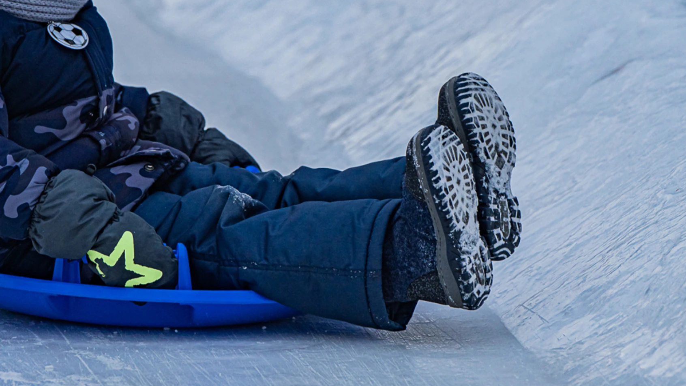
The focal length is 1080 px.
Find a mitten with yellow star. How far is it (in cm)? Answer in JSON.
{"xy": [99, 233], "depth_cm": 108.1}
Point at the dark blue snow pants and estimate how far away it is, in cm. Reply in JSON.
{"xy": [286, 234], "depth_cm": 114.4}
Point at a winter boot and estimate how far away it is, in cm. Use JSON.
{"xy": [486, 156], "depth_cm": 111.1}
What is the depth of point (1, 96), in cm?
116.1
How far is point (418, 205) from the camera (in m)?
1.072
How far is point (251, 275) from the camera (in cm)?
114.5
